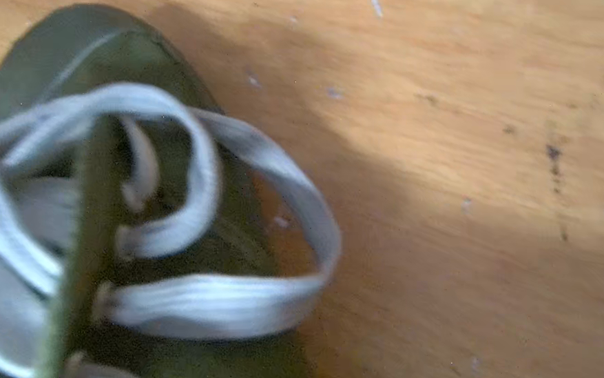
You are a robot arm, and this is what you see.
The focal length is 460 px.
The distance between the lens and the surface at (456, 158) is 0.15 meters.
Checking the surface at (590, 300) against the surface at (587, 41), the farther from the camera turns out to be the surface at (587, 41).
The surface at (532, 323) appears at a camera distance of 0.13 meters.
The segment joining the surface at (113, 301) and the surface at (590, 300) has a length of 0.12 meters.
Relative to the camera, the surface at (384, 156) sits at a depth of 0.15 meters.
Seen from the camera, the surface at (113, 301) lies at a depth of 0.09 meters.
